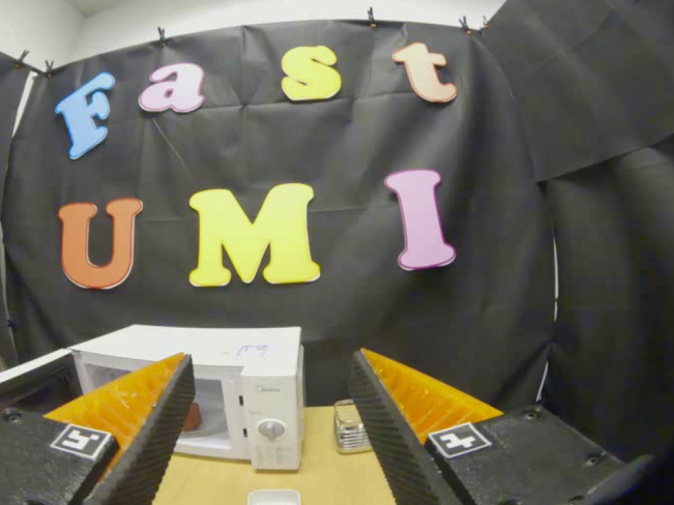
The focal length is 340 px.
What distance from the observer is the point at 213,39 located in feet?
3.089

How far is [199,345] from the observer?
598mm

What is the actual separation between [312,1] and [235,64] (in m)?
0.716

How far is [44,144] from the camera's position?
0.815m

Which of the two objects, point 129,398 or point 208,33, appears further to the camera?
point 208,33

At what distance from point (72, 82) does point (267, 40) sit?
0.804 metres

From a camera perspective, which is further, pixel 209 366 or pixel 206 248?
pixel 206 248

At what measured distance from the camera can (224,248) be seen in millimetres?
896

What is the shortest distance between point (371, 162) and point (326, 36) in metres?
0.599

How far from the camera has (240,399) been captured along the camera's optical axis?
482mm

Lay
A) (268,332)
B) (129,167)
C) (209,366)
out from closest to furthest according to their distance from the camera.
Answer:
(209,366)
(268,332)
(129,167)

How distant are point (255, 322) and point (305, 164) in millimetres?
538

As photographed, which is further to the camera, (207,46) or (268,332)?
(207,46)

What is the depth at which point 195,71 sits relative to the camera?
2.984 feet

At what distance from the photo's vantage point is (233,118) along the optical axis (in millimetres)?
933

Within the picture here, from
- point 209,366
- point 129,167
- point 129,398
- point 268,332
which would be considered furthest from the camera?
point 129,167

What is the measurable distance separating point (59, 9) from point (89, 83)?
1.198 meters

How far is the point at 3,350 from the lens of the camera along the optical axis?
606 mm

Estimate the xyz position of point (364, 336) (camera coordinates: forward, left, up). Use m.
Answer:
(0.916, -0.086, -0.268)

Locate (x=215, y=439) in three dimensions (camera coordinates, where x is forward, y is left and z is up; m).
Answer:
(0.511, 0.201, -0.409)

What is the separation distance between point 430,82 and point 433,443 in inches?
46.84

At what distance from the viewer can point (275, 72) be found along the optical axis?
0.966m

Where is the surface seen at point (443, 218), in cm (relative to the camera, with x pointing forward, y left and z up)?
(94.2, -31.6, 10.4)
